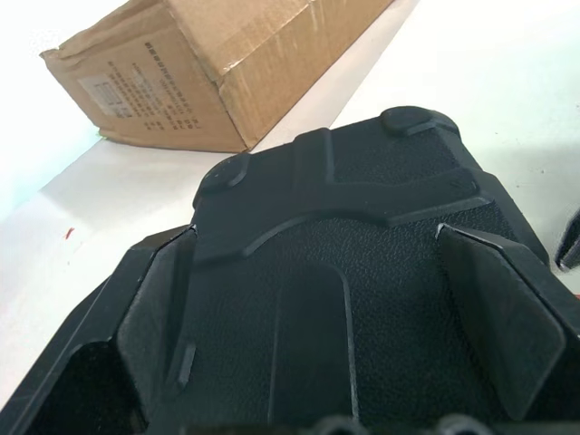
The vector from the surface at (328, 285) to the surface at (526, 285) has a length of 4.8 centimeters.
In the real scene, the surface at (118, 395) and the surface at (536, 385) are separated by 7.4 centimeters, point to point.
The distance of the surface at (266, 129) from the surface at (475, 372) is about 28.3 centimeters.
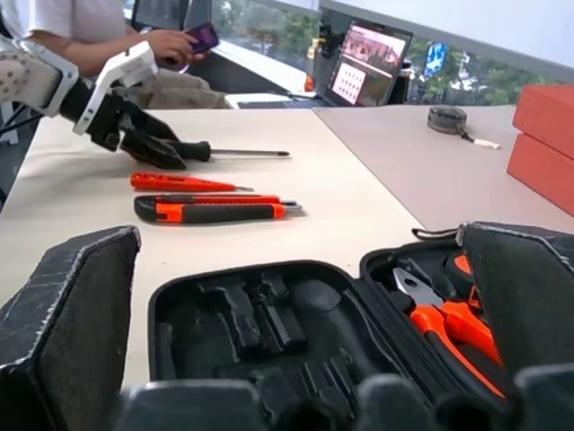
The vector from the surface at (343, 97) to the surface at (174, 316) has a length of 102.4 centimeters.
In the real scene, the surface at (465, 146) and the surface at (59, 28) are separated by 81.3 centimeters, point to point.
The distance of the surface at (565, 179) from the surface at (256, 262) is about 33.3 centimeters.
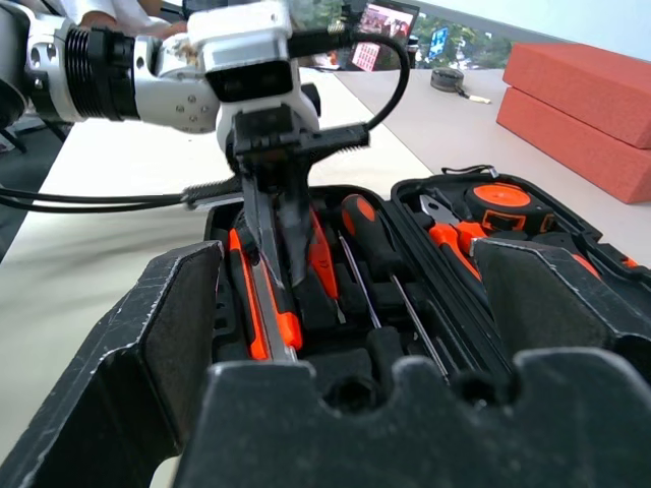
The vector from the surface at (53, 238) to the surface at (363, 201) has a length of 24.2 centimeters.
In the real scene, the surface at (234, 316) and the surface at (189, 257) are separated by 15.0 centimeters, point to point.
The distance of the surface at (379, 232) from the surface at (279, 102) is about 12.2 centimeters.
